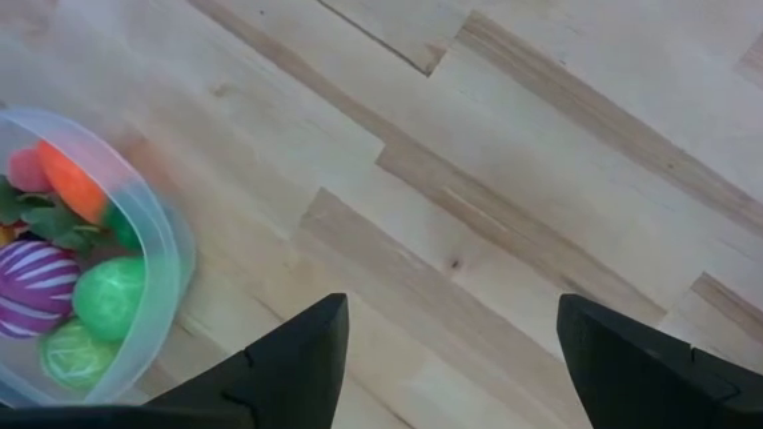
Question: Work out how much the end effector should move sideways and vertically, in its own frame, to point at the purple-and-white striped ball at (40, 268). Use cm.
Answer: In the end effector's frame, pointing the fingers straight at the purple-and-white striped ball at (40, 268) calls for a shift of 23.8 cm left and 5.0 cm down.

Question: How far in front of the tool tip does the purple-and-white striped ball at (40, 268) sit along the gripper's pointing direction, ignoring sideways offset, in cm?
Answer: The remaining forward travel before the fingers are even with the purple-and-white striped ball at (40, 268) is 13.4 cm.

